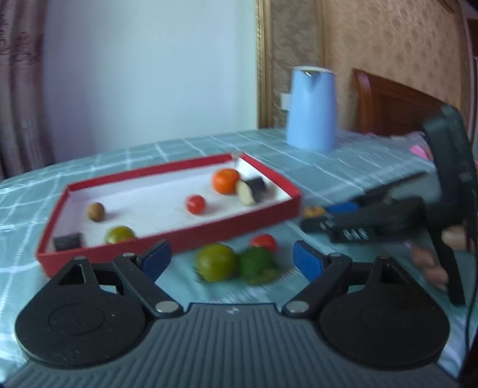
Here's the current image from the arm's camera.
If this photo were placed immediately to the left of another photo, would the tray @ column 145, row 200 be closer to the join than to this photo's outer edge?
no
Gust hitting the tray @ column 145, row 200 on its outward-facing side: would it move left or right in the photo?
right
